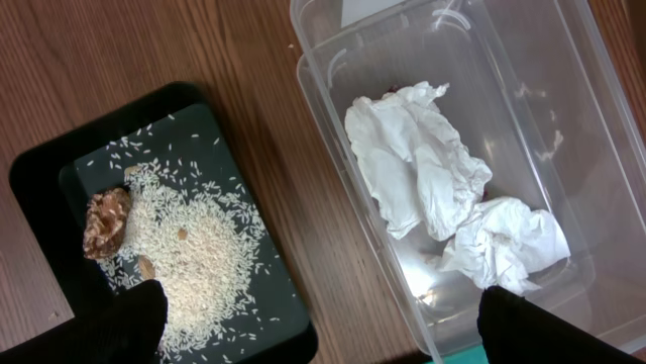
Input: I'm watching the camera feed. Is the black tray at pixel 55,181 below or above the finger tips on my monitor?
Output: above
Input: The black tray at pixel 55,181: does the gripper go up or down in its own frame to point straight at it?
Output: down
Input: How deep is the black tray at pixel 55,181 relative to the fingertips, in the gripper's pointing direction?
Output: approx. 0.209 metres
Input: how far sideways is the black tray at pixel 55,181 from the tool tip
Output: left 0.259 metres
